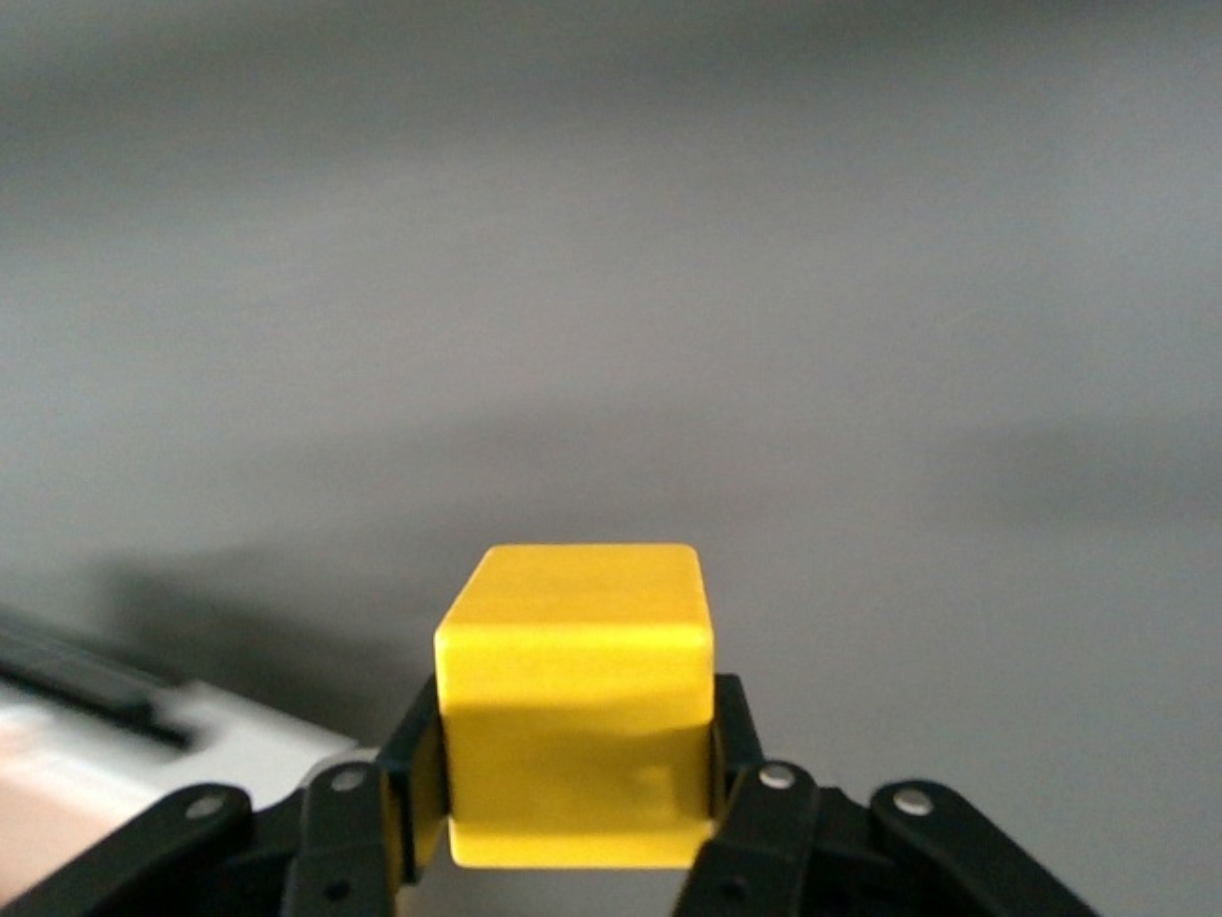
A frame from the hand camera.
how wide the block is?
Approx. 50 millimeters.
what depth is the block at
Approx. 133 millimeters.
